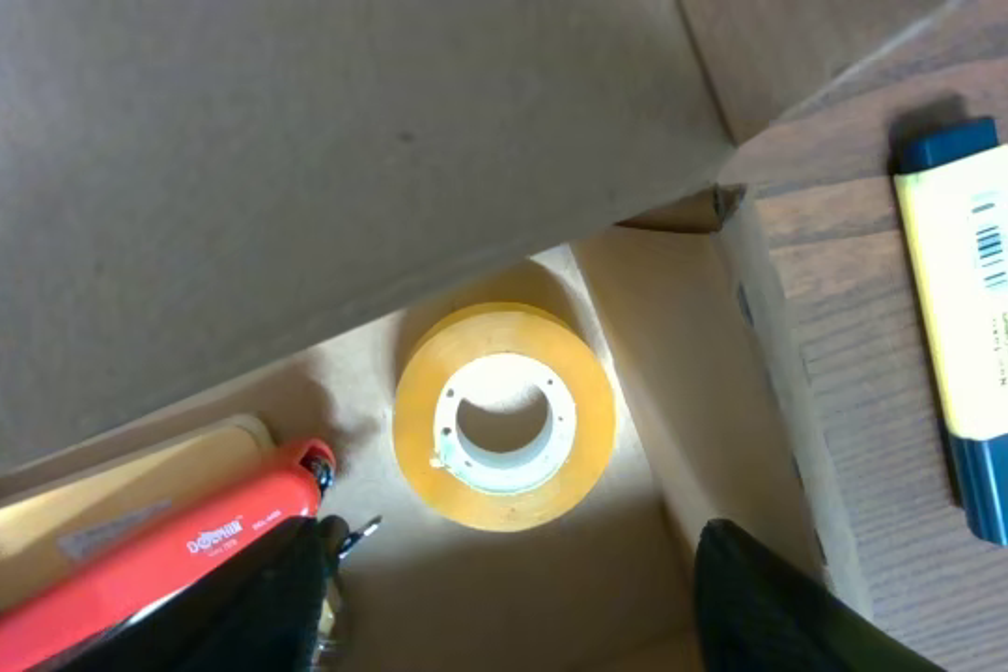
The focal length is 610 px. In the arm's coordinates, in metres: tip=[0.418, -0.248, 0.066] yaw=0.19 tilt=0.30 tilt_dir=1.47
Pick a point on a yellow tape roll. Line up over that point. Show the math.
Yellow tape roll: pixel (493, 491)
Where the gripper would land: (479, 427)
Offset right in the image ≈ 0.003 m
Offset up in the image ≈ -0.015 m
Image right, in the arm's axes = (cos(yaw), sin(yaw)) = (cos(0.19), sin(0.19)) = (0.982, 0.189)
Image up, in the arm's axes = (-sin(yaw), cos(yaw)) = (-0.189, 0.982)
Move = offset right × image right + offset up × image up = 0.003 × (0.982, 0.189) + (-0.015) × (-0.189, 0.982) = (0.006, -0.014) m
New position = tip + move = (0.418, -0.248) + (0.006, -0.014) = (0.424, -0.262) m
Length of the move = √(0.006² + (-0.014)²) = 0.015 m
Lined up to begin with (within 0.02 m)? 0.015 < 0.02, so yes
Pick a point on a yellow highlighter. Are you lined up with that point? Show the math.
Yellow highlighter: pixel (954, 180)
Where the gripper would land: (479, 427)
Offset right in the image ≈ 0.116 m
Offset up in the image ≈ 0.063 m
Image right, in the arm's axes = (cos(yaw), sin(yaw)) = (cos(0.19), sin(0.19)) = (0.982, 0.189)
Image up, in the arm's axes = (-sin(yaw), cos(yaw)) = (-0.189, 0.982)
Move = offset right × image right + offset up × image up = 0.116 × (0.982, 0.189) + 0.063 × (-0.189, 0.982) = (0.102, 0.084) m
New position = tip + move = (0.418, -0.248) + (0.102, 0.084) = (0.520, -0.164) m
Length of the move = √(0.102² + 0.084²) = 0.132 m
Lined up (within 0.02 m)? 0.132 ≥ 0.02, so no
